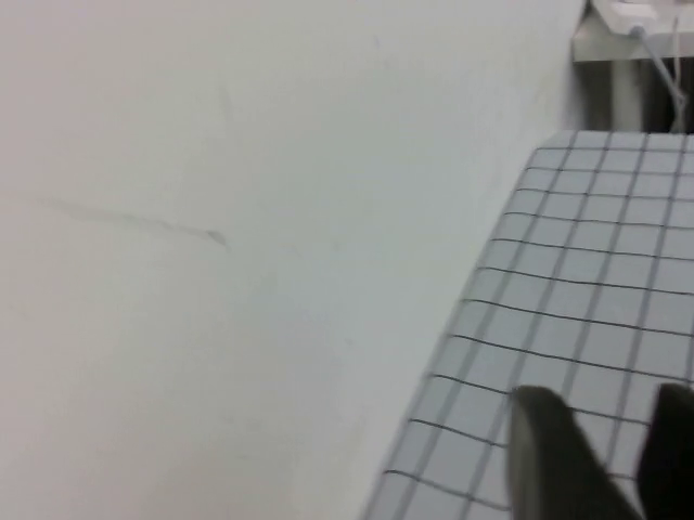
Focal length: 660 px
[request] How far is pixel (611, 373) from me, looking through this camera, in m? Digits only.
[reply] 0.520
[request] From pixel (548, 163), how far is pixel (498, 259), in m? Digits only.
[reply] 0.187
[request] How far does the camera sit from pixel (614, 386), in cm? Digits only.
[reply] 51.0
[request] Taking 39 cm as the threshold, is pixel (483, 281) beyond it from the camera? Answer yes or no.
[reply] Yes
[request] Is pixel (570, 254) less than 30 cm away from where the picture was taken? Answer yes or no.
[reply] No
